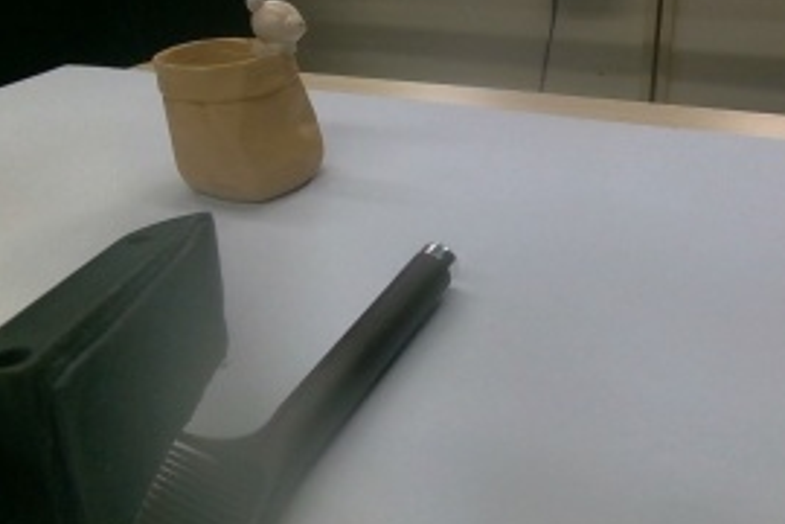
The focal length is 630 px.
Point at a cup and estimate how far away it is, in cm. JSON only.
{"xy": [236, 117], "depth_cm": 32.9}
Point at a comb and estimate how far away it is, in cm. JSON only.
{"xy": [332, 403], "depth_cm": 20.3}
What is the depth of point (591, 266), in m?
0.280
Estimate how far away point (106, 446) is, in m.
0.062
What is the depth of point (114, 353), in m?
0.064
